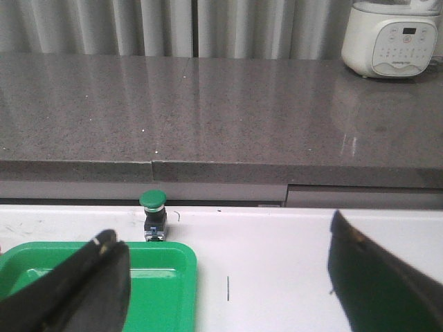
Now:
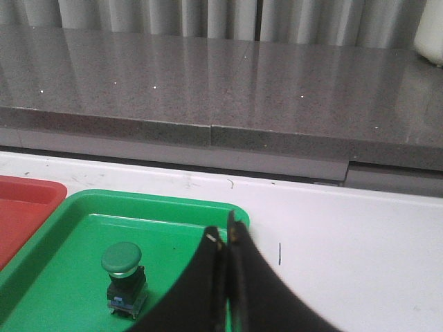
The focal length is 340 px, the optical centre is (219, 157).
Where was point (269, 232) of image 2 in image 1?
[217, 266]
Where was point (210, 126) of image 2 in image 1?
[150, 162]
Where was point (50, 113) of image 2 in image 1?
out of view
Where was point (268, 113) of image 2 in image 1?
[209, 142]
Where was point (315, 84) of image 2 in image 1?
[253, 104]
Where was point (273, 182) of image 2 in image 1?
[218, 210]
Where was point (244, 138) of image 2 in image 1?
[186, 171]
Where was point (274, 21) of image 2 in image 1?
[211, 37]
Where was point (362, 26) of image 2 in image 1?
[294, 39]
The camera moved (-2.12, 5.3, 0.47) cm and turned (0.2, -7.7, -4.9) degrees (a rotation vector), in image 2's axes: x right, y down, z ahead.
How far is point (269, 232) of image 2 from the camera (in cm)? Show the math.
Same point in image 1: (217, 266)
Lens distortion: small
Corrected for the turn = (217, 266) rotated by (-0.2, 7.7, 4.9) degrees = (253, 269)
Shift in y = 269 - 232 = 37 px
Pixels from centre = 269 - 157 = 112 px
Depth = (focal length * move down - pixels from centre * move ahead) / shift = (340 * 5.3 - 112 * 0.47) / 37 = (1802 - 52.64) / 37 = 1749.36 / 37 = 47.3 cm
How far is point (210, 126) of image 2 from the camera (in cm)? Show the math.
Same point in image 1: (150, 162)
Lens distortion: small
Corrected for the turn = (150, 162) rotated by (-0.2, 7.7, 4.9) degrees = (196, 159)
Shift in y = 159 - 126 = 33 px
Pixels from centre = 159 - 157 = 2 px
Depth = (focal length * move down - pixels from centre * move ahead) / shift = (340 * 5.3 - 2 * 0.47) / 33 = (1802 - 0.94) / 33 = 1801.06 / 33 = 54.6 cm
